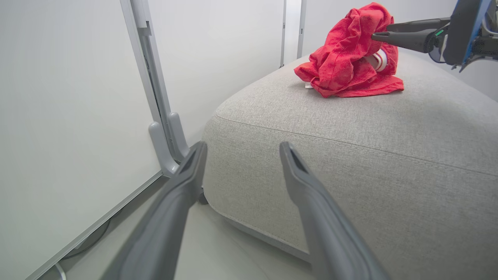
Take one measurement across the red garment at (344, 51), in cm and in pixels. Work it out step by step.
True size ≈ 13.9 cm
Opposite edges: (340, 20), (351, 97)
Size in the image = √((351 - 340)² + (97 - 20)²) = 78 px
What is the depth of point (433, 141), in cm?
22.6
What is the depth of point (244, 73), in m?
1.007
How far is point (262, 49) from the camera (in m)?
1.140
